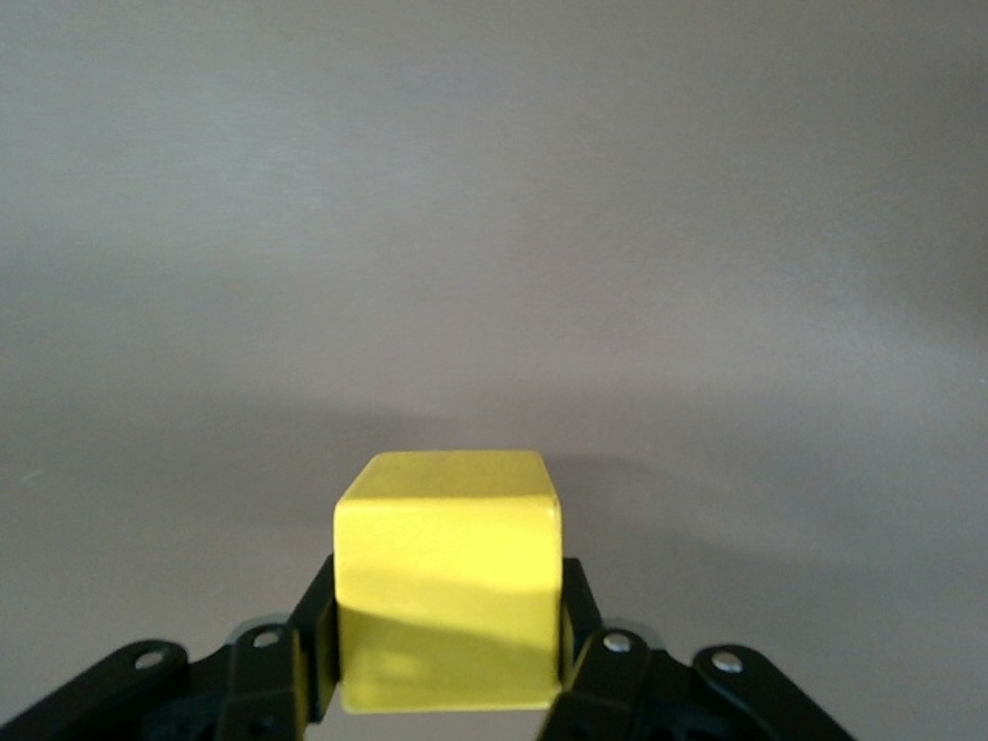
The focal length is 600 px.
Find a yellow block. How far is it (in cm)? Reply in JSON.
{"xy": [448, 536], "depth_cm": 13.0}
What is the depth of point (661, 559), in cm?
23.7
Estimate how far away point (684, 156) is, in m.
0.217
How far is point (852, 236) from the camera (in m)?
0.217
